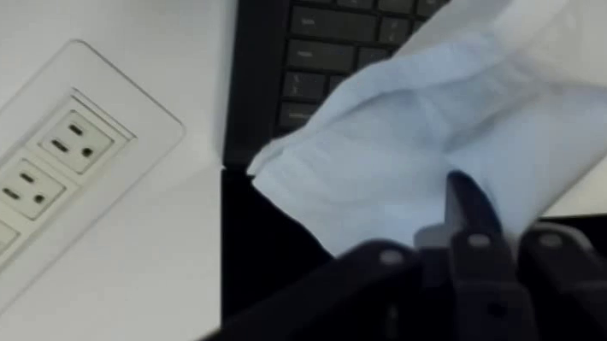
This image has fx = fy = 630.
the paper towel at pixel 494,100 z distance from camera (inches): 6.1
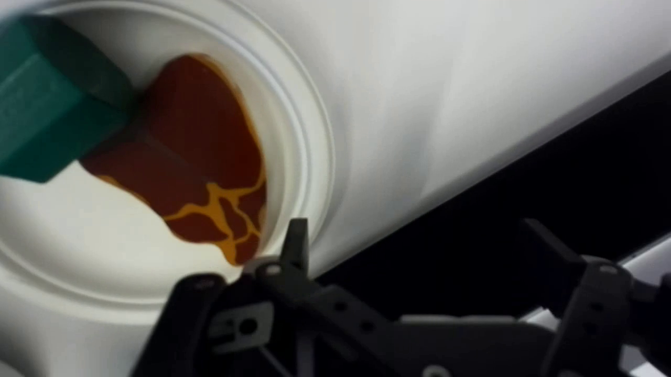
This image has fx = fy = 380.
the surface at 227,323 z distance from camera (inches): 4.3
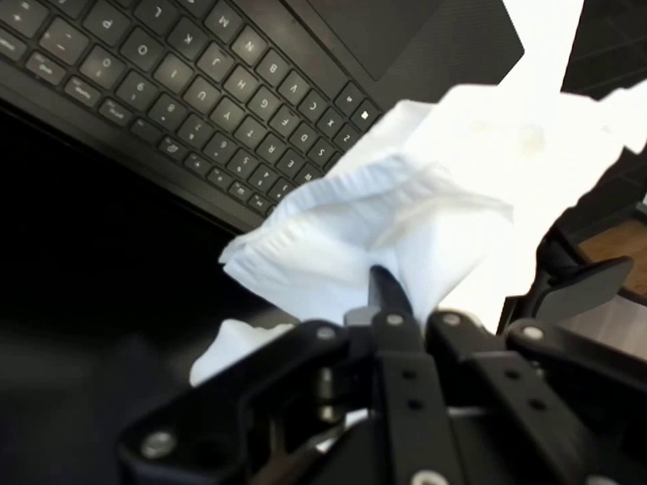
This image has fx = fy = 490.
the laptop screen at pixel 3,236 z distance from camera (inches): 9.8
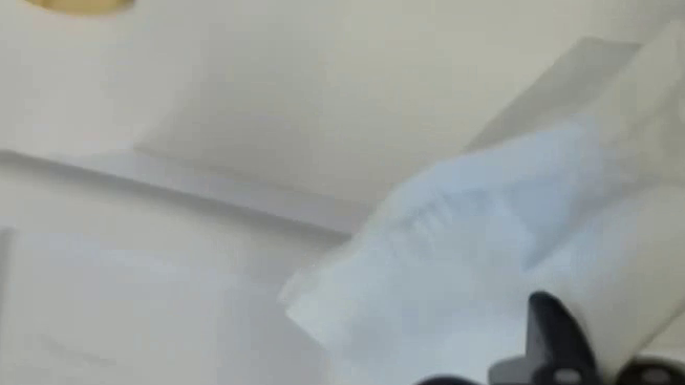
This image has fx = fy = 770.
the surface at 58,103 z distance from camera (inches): 16.3
